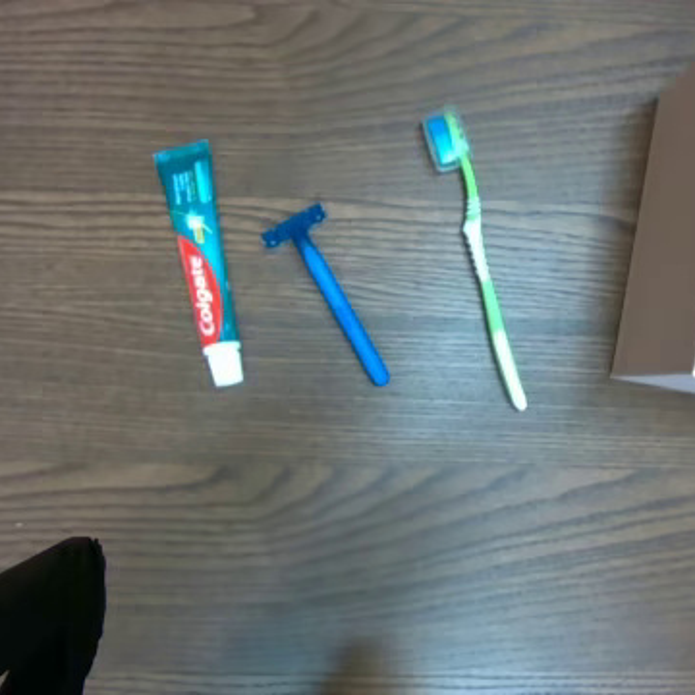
Q: What translation of the gripper, in its own frame, lands the fingertips on the Colgate toothpaste tube seen at [184, 163]?
A: right 13.7 cm, up 0.8 cm, forward 31.1 cm
B: left 13.7 cm, up 0.8 cm, forward 31.1 cm
A: B
Q: Is the blue razor seen at [294, 228] less than 60 cm away from the gripper tips or not?
A: Yes
B: No
A: A
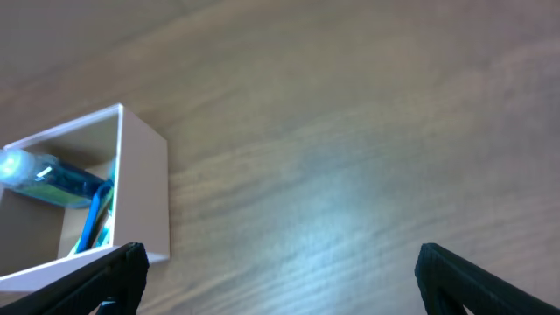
Q: Is the bottle seen at [39, 176] less than 20 cm away from the gripper tips or not?
A: No
B: Yes
A: A
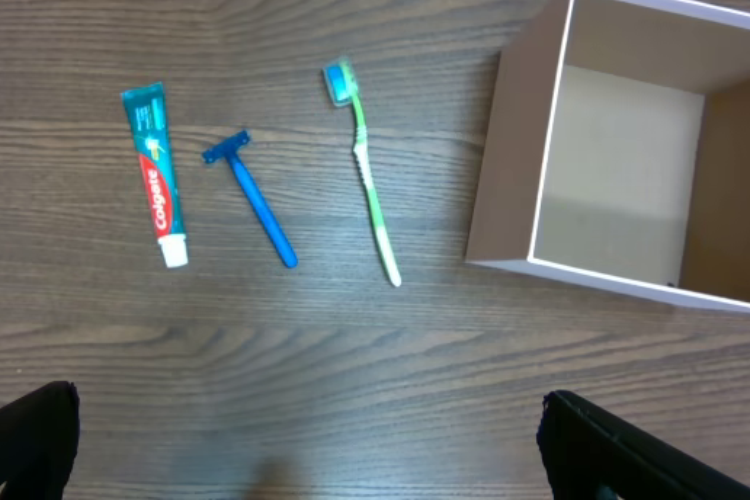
Q: Is the Colgate toothpaste tube seen at [144, 101] less than 20 cm away from the gripper tips or not?
A: No
B: Yes
A: A
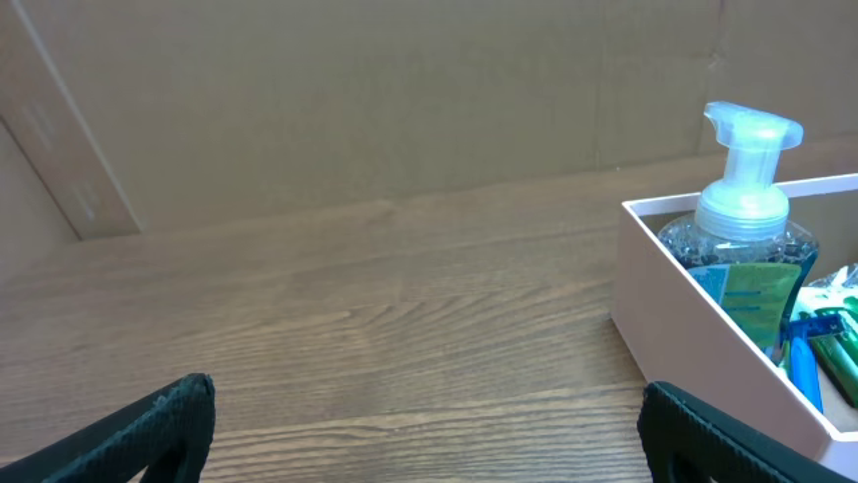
Q: Is the bottle seen at [746, 252] less than 10 cm away from the gripper tips or not?
A: Yes
B: No
A: B
